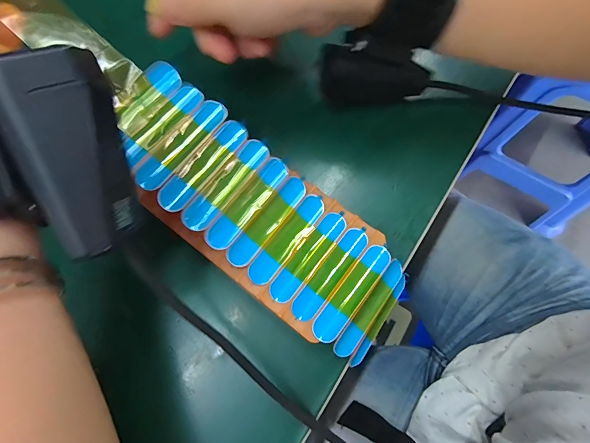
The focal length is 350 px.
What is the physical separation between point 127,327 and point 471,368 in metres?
0.294

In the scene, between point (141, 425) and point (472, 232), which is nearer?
point (141, 425)

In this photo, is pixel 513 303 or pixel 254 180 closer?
pixel 254 180

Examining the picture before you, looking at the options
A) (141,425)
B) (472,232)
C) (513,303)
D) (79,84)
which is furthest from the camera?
(472,232)

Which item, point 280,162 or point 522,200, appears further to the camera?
point 522,200

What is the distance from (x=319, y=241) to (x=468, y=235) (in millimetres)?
315

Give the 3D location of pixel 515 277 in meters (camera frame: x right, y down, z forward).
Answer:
(0.250, 0.064, 0.392)

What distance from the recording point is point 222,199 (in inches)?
7.35

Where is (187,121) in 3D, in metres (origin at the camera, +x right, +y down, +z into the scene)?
(-0.059, -0.055, 0.189)

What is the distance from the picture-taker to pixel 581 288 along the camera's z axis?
0.376 metres

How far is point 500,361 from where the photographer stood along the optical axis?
1.015ft

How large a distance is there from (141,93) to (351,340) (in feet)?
0.568

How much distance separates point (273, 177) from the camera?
0.198 metres

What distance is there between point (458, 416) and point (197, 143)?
0.314 m

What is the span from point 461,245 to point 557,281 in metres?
0.104

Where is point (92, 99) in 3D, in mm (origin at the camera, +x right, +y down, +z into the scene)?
(-67, -41, 115)

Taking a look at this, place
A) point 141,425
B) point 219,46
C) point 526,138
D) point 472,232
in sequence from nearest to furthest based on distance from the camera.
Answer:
point 141,425 < point 219,46 < point 472,232 < point 526,138

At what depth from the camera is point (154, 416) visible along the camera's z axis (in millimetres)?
197

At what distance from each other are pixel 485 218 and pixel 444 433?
0.270m

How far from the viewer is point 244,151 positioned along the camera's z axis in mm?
193

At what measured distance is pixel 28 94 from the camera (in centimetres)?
10.7

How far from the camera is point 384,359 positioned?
0.424 m

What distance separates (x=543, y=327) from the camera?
0.319 meters
